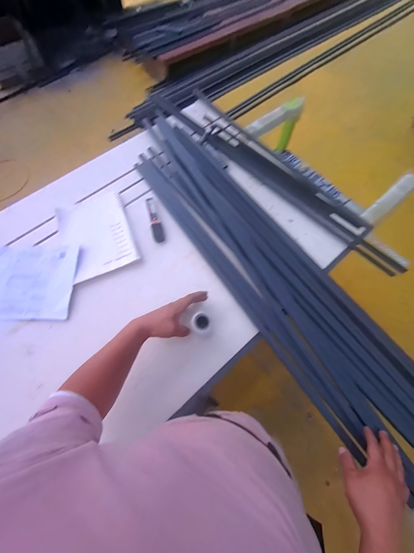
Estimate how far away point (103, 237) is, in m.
0.66
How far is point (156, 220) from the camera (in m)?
0.69
